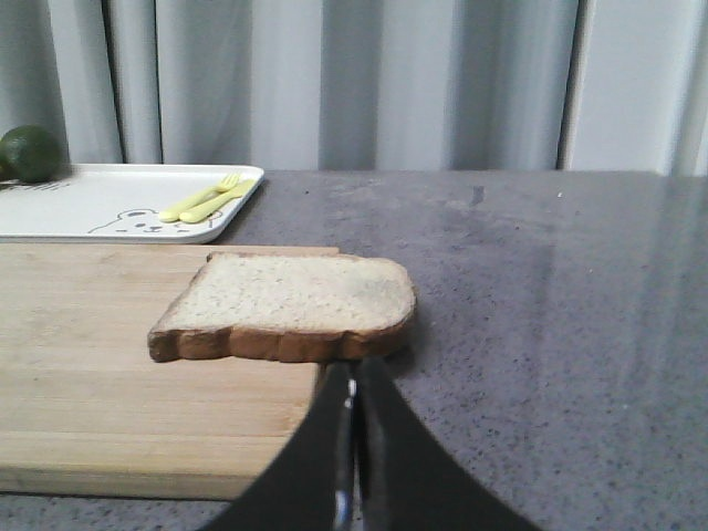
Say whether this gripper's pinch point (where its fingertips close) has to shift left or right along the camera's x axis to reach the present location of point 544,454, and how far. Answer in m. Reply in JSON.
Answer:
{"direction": "right", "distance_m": 0.084}

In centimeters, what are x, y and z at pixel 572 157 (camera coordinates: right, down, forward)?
(29.8, -12.8, 73.7)

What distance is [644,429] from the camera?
10.21 inches

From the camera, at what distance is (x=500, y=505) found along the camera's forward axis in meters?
0.064

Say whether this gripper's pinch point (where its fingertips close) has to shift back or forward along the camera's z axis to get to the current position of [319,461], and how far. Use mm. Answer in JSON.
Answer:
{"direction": "back", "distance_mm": 41}

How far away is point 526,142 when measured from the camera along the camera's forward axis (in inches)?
29.46

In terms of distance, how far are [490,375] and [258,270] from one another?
0.157 meters

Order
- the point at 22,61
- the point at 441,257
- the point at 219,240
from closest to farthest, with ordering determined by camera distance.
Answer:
the point at 441,257
the point at 219,240
the point at 22,61

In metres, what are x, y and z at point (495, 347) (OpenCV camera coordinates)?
(0.086, 0.057, 0.327)

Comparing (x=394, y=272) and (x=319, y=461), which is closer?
(x=319, y=461)

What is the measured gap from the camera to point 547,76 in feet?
2.337

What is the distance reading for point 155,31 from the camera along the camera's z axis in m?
0.712

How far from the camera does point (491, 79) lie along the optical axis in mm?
744

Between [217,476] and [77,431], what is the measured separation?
0.069 metres

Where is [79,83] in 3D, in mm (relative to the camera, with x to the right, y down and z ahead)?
(-359, -224, 727)

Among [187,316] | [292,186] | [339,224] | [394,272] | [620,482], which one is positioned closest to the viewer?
[620,482]

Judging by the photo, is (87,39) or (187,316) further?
(87,39)

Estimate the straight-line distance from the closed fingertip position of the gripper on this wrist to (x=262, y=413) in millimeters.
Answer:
143

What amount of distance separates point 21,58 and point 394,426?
0.854 metres

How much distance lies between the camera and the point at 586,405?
0.907ft

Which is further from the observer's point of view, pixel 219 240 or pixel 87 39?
pixel 87 39

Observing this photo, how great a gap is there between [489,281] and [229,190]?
34.0 centimetres

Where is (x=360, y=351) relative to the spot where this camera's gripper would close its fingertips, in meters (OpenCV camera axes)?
(0.002, 0.019, 0.168)

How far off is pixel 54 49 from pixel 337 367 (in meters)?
0.809

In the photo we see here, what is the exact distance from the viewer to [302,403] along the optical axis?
0.832 ft

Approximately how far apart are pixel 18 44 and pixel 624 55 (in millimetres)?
790

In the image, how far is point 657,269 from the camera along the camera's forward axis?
43.2cm
